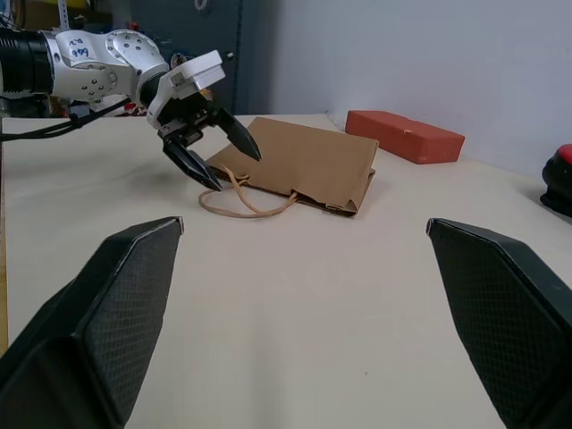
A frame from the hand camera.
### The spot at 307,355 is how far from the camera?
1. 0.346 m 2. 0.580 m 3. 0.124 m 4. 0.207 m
4

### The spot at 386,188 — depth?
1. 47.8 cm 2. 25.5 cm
1

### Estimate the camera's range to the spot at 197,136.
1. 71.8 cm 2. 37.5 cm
2

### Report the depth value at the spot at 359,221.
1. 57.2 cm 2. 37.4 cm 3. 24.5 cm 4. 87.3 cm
2

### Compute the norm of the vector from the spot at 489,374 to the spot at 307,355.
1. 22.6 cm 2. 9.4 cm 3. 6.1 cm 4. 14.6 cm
4

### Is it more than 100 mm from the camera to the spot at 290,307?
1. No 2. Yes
2

